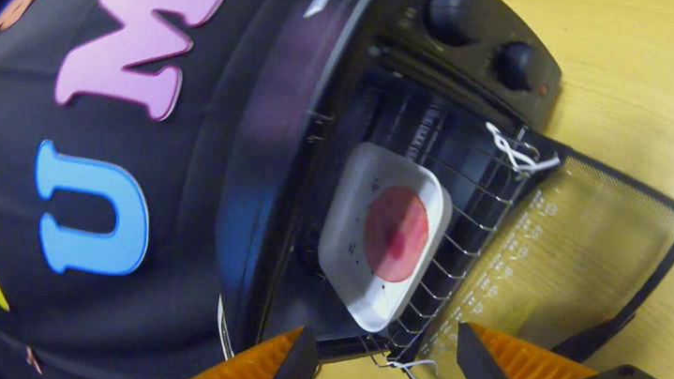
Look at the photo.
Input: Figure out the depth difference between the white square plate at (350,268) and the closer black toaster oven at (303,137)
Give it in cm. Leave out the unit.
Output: 13.6
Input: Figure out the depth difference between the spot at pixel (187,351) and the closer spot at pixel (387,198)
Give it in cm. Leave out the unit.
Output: 38.4
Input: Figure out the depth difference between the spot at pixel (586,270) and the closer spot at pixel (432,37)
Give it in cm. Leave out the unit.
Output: 3.1
